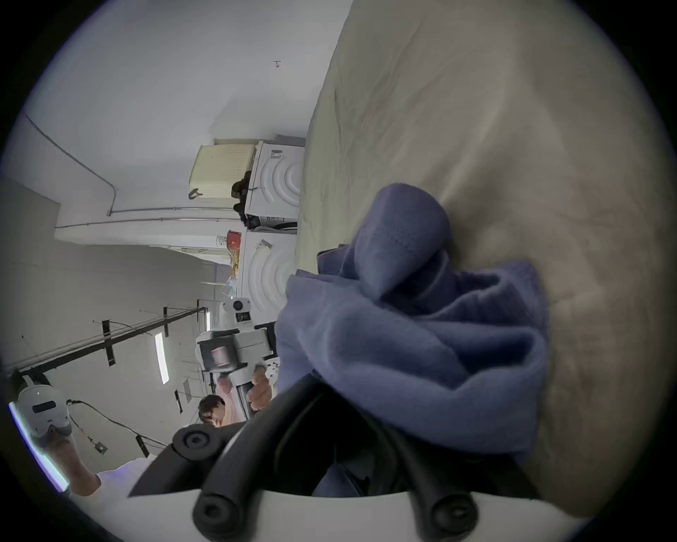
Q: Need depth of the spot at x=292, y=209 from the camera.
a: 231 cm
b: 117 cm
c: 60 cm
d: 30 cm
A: b
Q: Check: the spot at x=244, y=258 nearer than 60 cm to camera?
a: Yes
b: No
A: b
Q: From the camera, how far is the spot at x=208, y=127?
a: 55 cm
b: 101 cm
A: b
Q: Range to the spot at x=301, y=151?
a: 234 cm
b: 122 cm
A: b
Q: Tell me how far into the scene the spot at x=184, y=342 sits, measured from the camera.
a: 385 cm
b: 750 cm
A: a
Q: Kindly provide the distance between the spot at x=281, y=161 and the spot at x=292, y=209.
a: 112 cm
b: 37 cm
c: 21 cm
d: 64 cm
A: b
